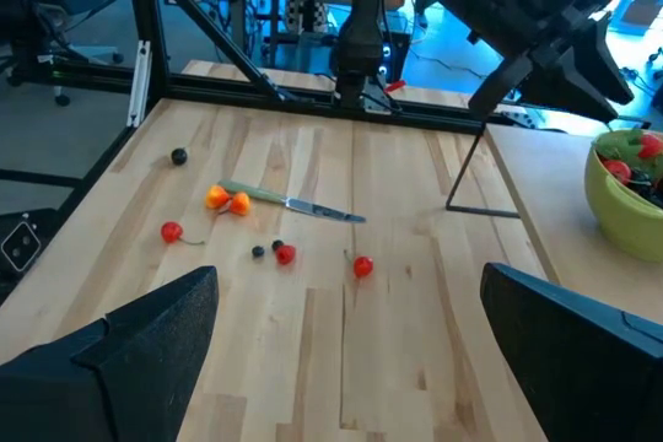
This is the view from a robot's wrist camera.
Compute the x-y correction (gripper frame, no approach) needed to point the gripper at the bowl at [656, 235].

Right by 24.2 centimetres, then down by 6.0 centimetres.

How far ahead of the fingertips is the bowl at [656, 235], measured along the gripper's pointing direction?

About 18.1 centimetres.

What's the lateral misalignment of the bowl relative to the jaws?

Right by 24.2 centimetres.

